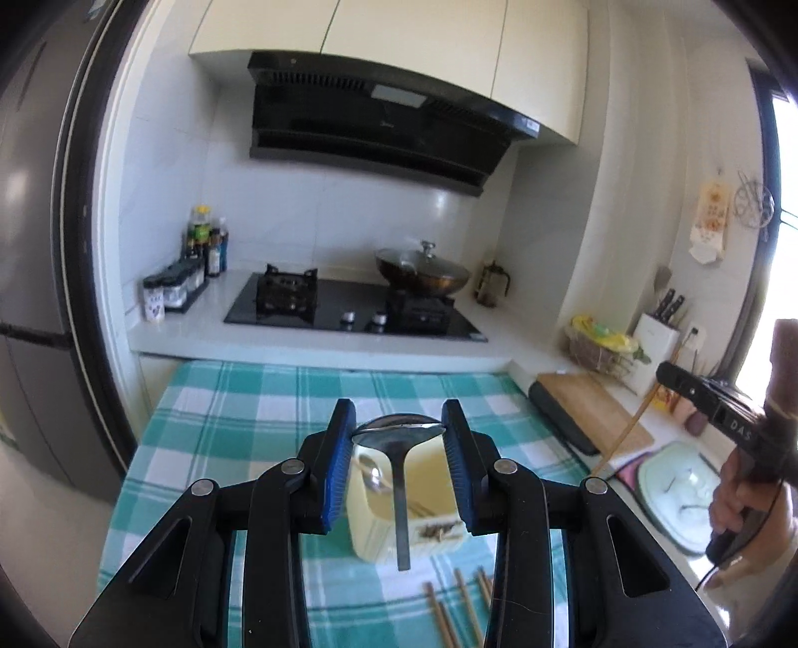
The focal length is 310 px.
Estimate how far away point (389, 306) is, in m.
0.998
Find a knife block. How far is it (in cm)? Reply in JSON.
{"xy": [655, 328], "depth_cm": 71.7}
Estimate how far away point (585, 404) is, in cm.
63.1
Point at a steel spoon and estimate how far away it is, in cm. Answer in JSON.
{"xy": [399, 448], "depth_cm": 11.1}
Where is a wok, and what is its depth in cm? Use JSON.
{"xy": [424, 274], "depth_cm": 85.4}
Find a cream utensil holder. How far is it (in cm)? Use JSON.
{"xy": [371, 528], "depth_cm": 27.8}
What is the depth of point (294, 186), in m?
1.015
